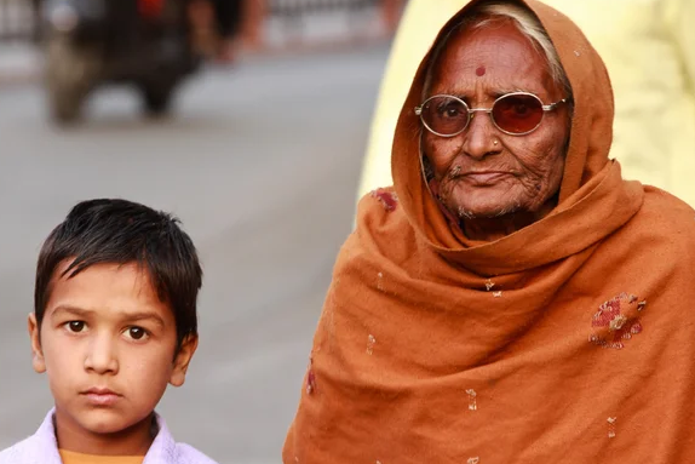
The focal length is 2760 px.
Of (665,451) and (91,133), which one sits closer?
(665,451)

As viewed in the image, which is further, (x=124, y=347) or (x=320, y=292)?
(x=320, y=292)

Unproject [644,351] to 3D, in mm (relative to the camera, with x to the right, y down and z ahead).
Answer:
(575, 232, 5339)

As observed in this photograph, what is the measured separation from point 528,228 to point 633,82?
1558 mm

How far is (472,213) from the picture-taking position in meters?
5.71

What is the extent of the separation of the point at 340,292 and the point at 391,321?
0.21 metres

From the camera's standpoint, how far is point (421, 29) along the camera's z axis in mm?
7303

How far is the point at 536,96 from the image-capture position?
5.62m

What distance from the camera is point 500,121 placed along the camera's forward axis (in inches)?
223

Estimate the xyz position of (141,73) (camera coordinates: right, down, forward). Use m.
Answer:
(-1.76, -1.35, 23.51)

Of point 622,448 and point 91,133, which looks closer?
point 622,448

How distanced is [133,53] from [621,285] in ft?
59.5

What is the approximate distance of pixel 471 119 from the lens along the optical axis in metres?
5.70

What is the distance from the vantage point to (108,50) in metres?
23.1

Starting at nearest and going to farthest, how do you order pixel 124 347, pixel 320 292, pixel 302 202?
pixel 124 347 → pixel 320 292 → pixel 302 202

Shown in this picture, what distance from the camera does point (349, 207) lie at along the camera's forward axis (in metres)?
17.4

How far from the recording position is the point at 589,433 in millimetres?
5323

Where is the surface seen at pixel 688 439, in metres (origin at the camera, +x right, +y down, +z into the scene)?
(0.66, 0.40, 5.34)

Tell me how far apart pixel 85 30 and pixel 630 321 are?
17509 mm

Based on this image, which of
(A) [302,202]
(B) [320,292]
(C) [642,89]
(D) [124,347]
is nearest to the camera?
(D) [124,347]

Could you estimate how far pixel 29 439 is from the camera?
17.6 ft

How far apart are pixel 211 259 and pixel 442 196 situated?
10075mm

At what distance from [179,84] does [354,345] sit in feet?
61.9
